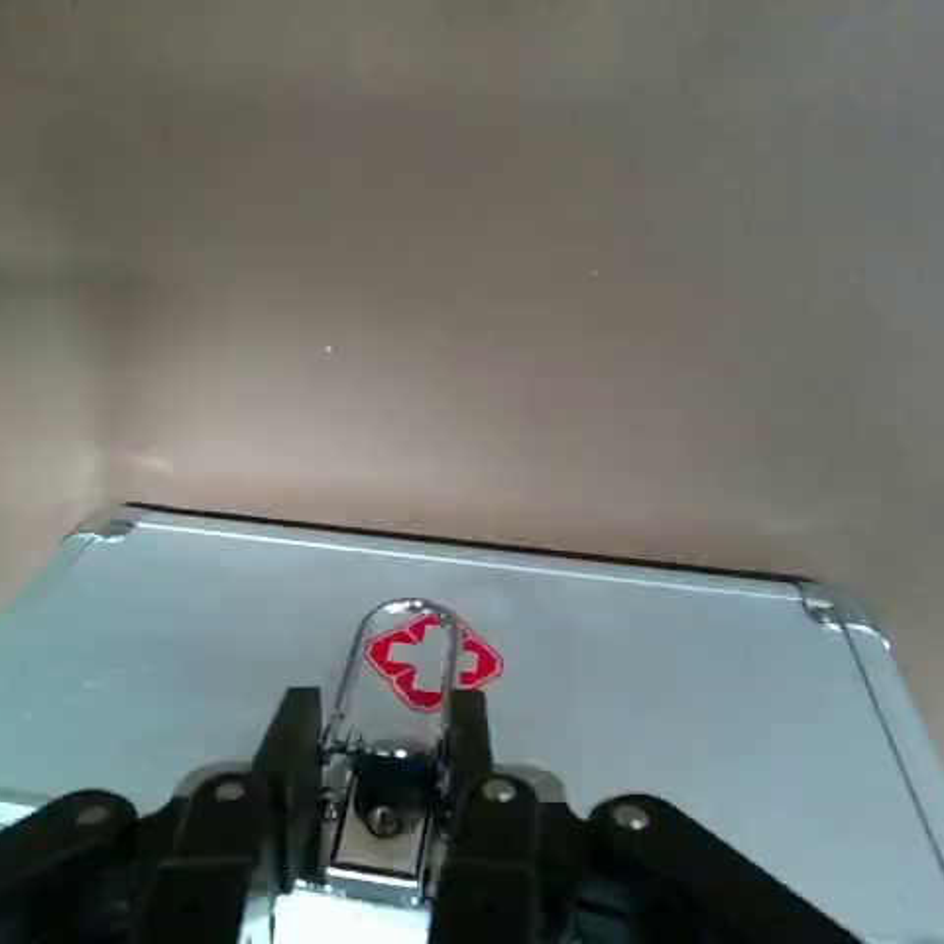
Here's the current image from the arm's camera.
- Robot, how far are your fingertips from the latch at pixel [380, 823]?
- 2.0 cm
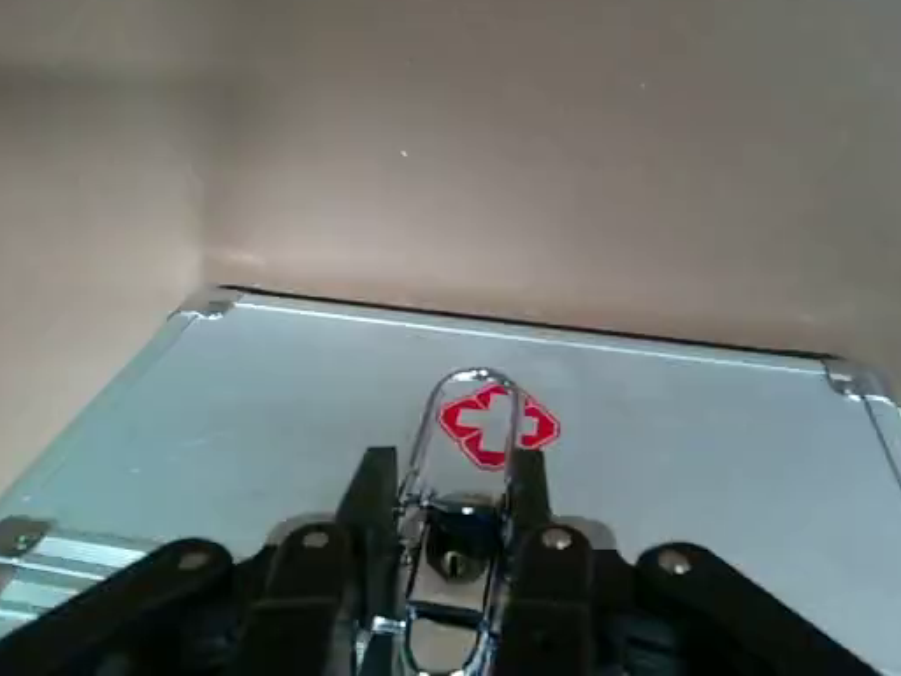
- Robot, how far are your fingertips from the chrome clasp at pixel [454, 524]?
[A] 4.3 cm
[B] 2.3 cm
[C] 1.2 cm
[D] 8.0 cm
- [C] 1.2 cm
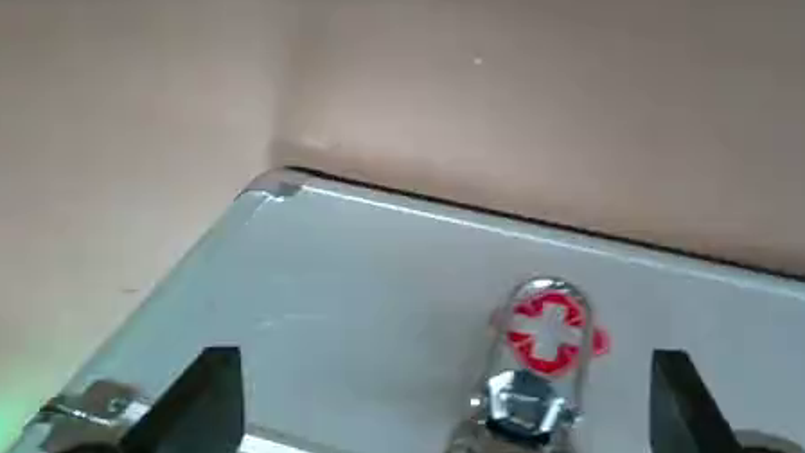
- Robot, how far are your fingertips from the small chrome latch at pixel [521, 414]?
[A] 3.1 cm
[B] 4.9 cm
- [A] 3.1 cm
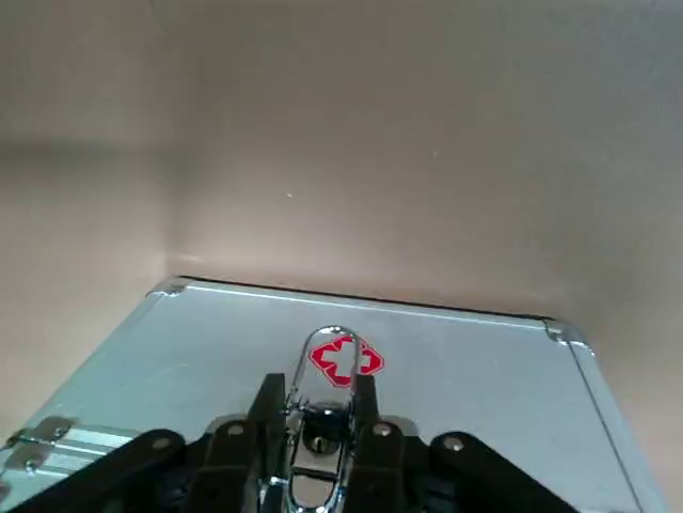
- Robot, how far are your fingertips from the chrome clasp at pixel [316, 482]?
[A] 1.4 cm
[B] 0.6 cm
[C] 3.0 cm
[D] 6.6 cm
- [C] 3.0 cm
